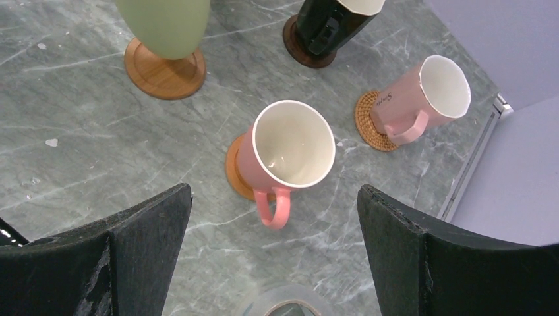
Which object lies further away from the lens, pixel [192, 165] or pixel [420, 49]? pixel [420, 49]
Pick the nearer of pixel [155, 189] and pixel [165, 232]. pixel [165, 232]
How far is pixel [198, 261] located from pixel [165, 232]? (Unit: cm) Digits only. 20.6
Between pixel [502, 80] and pixel [198, 261], which is at greater depth? pixel [502, 80]
What's the z-distance of pixel [329, 132] from the camera? (Unit: cm) Digits only. 27.2
